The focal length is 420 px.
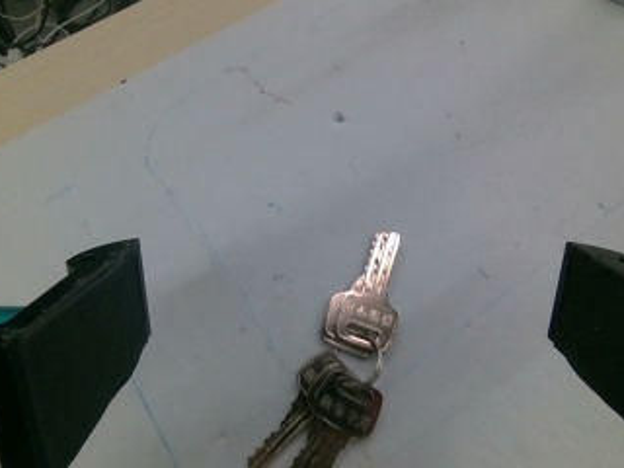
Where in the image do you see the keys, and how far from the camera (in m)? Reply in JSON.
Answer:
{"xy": [351, 367], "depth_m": 0.165}

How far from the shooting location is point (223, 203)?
196 mm

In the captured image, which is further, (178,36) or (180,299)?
(178,36)

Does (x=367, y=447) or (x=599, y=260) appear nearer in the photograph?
(x=599, y=260)

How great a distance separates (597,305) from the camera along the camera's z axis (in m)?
0.082

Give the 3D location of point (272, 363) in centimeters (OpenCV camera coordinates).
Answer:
(-1.6, 5.1, 16.6)

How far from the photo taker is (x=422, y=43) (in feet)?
0.762

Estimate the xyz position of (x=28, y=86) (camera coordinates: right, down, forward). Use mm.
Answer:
(-169, -88, 246)

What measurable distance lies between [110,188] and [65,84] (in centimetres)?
9.0

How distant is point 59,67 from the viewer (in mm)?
252

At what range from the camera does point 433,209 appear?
19.1 cm

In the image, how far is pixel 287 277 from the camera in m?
0.180

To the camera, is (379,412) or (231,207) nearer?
(379,412)

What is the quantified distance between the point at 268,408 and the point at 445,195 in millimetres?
119

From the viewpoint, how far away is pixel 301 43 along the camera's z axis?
0.235 m

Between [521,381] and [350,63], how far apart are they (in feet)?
0.568

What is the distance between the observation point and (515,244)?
7.22 inches

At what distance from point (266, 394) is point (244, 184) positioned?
0.095 meters
